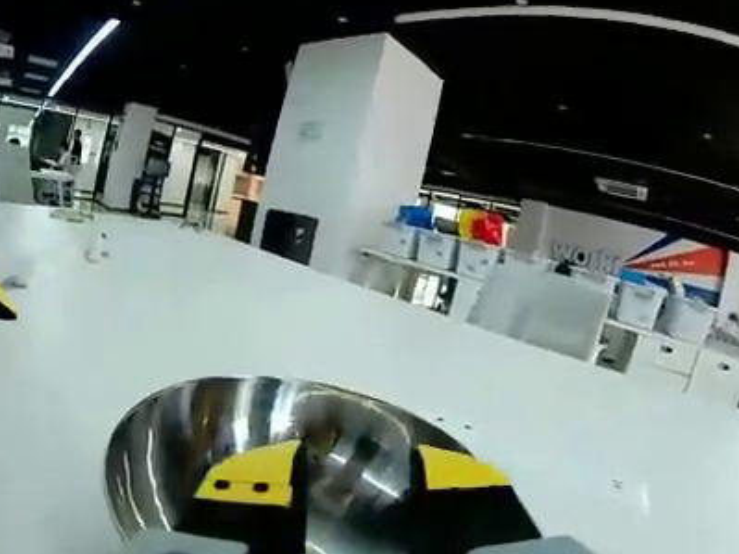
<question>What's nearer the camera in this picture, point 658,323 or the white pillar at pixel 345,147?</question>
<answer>Point 658,323</answer>
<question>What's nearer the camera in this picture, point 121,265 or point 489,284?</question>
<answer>Point 121,265</answer>
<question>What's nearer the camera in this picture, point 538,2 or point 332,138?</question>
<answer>Point 538,2</answer>
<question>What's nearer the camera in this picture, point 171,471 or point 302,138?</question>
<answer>Point 171,471</answer>
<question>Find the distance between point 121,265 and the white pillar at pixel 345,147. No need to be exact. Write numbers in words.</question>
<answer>Two hundred thirty centimetres</answer>
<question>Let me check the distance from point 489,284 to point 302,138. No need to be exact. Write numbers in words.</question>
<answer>Two hundred thirty-three centimetres</answer>
